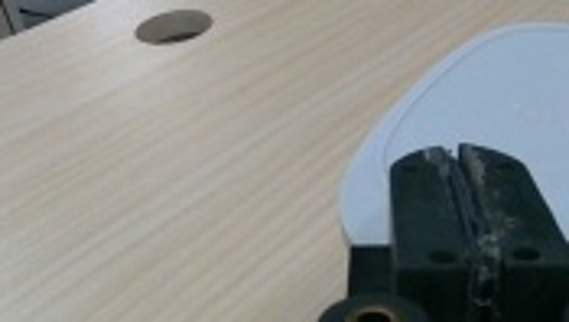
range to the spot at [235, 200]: 13 inches
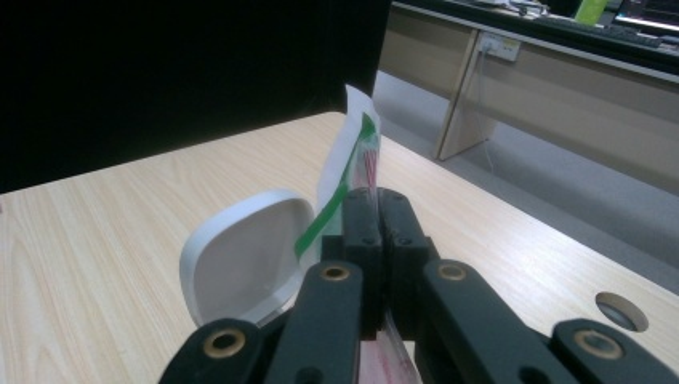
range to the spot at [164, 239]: 15 inches
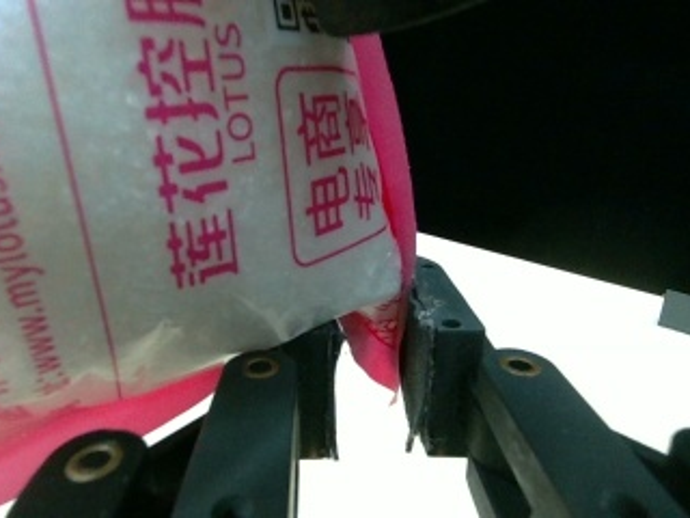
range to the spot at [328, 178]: 3 inches
